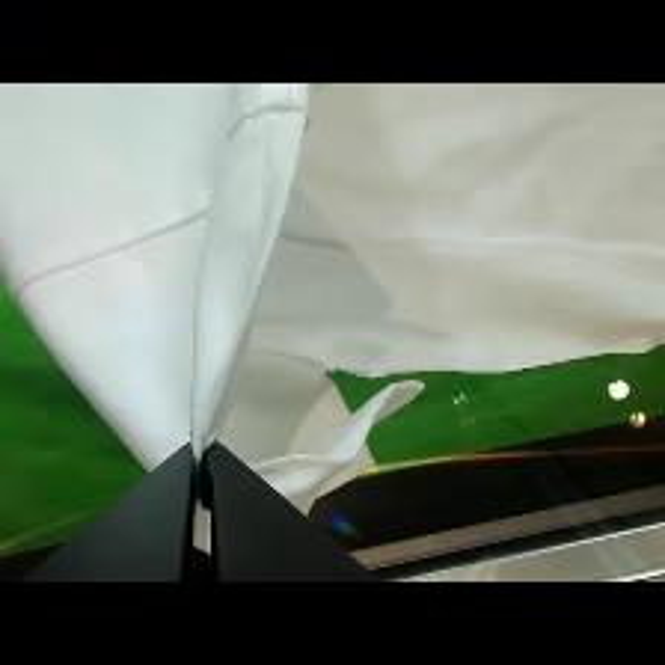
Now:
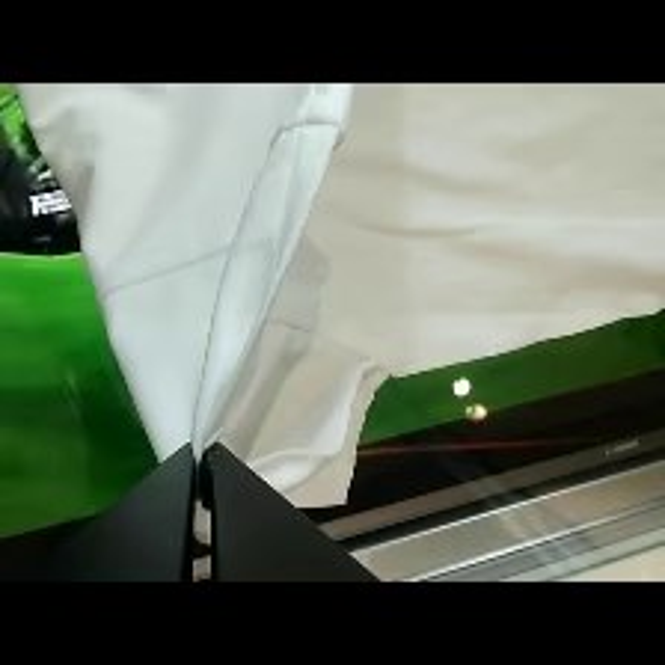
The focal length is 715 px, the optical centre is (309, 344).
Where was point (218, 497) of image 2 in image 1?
on the gripper
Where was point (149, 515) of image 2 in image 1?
on the gripper
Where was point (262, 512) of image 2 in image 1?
on the gripper
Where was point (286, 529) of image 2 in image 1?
on the gripper
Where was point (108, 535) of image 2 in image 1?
on the gripper
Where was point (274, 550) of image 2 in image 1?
on the gripper
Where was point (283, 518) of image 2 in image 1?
on the gripper
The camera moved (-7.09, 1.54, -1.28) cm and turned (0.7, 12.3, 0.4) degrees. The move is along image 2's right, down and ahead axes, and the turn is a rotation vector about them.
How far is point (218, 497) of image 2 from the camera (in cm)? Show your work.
Same point in image 1: it moves with the camera, so can't triangulate
Depth by eye ≈ 12.9 cm
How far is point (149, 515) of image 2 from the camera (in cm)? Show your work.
Same point in image 1: it moves with the camera, so can't triangulate
Depth by eye ≈ 12.1 cm
